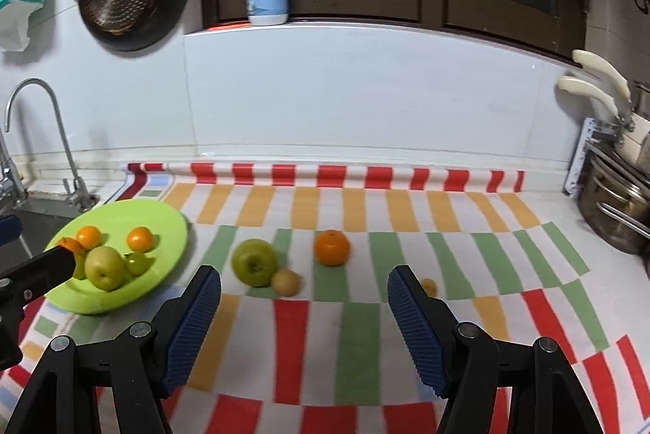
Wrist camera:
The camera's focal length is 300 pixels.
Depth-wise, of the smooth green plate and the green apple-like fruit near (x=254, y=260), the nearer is the green apple-like fruit.
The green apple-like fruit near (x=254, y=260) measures 4.5 cm across.
